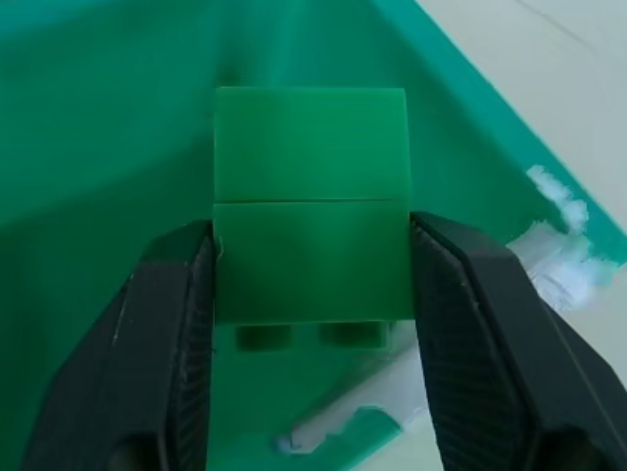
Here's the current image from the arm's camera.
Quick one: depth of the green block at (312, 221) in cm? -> Its depth is about 9.4 cm.
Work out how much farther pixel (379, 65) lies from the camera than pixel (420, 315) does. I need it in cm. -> I'd say 6.9 cm.
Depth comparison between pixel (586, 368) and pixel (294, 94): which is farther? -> It would be pixel (294, 94).
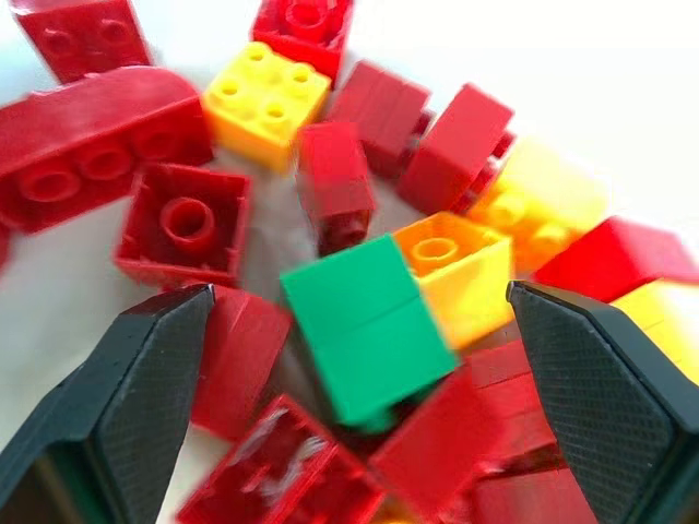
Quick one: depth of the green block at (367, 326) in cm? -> Its depth is about 10.3 cm.
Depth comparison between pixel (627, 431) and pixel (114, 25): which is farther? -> It would be pixel (114, 25).
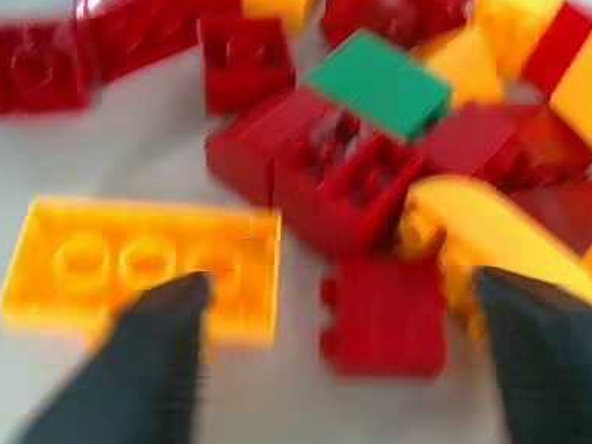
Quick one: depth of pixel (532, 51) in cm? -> Its depth is about 20.3 cm.
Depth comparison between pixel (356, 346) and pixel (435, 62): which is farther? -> It would be pixel (435, 62).
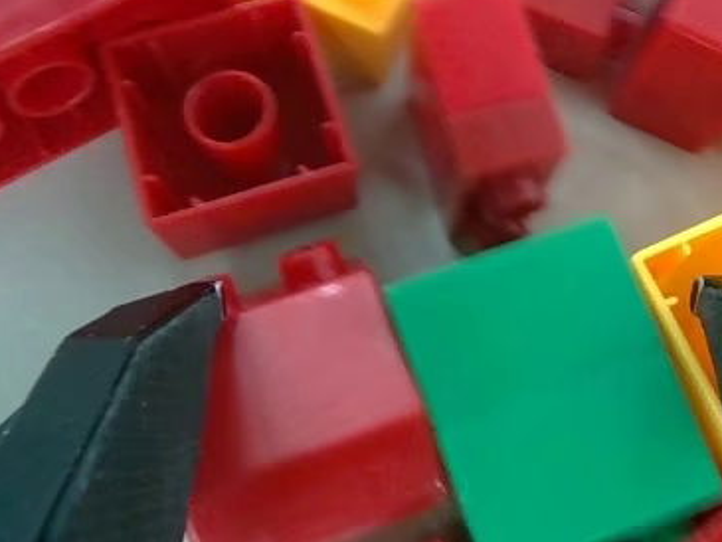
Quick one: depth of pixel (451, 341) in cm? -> Its depth is about 9.9 cm.
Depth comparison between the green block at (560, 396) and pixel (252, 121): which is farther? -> It would be pixel (252, 121).
